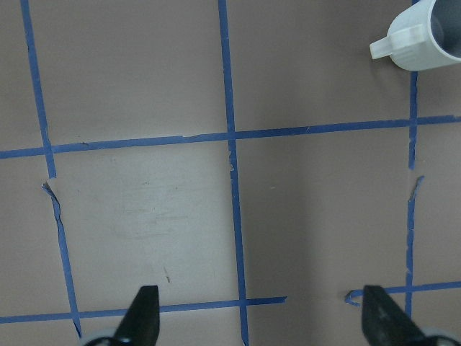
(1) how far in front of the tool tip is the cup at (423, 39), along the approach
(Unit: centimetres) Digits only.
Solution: 20
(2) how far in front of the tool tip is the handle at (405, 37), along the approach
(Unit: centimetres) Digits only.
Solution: 21
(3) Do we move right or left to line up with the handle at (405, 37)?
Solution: right
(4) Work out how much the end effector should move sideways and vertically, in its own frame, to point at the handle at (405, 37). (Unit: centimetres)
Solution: right 17 / up 18
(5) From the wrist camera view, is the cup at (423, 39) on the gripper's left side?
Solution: no
